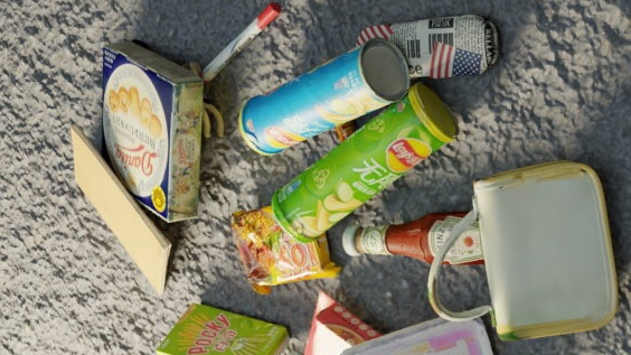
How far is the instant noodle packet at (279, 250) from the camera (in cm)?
122.7
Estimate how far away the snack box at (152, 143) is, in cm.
127.9
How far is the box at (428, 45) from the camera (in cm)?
108.0
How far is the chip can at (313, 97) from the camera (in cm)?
111.1
